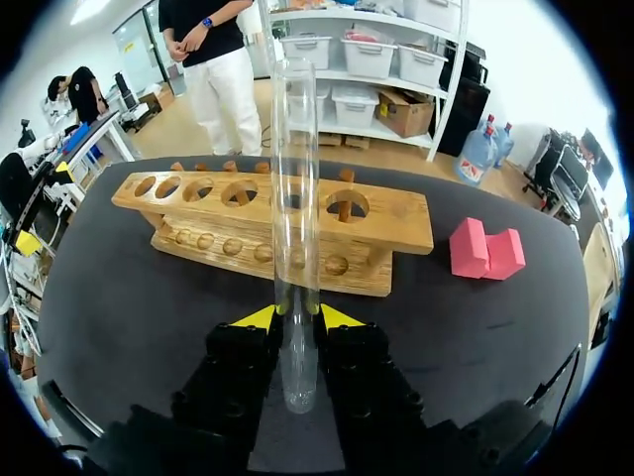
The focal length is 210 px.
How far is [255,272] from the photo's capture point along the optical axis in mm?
165

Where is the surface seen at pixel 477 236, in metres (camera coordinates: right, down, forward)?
(0.152, 0.005, 0.137)

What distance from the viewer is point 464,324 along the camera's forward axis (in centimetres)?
13.3

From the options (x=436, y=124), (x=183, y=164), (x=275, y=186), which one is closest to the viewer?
(x=275, y=186)

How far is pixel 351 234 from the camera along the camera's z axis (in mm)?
93

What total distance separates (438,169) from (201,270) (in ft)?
5.361

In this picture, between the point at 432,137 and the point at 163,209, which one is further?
the point at 432,137

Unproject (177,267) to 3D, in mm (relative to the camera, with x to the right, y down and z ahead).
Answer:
(-127, 36, 180)

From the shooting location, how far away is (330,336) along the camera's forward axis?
0.242 ft

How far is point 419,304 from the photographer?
0.491 ft

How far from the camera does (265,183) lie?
114mm

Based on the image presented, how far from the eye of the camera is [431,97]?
42.01 inches

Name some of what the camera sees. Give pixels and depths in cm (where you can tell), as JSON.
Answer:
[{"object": "clear glass test tube", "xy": [295, 229]}, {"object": "pink foam block", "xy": [482, 252], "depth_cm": 13.0}]

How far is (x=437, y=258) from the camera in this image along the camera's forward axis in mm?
169

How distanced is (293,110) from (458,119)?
1700 millimetres

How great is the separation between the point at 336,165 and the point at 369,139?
147.7 cm

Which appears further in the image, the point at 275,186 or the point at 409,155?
the point at 409,155

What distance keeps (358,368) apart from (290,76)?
12.7cm
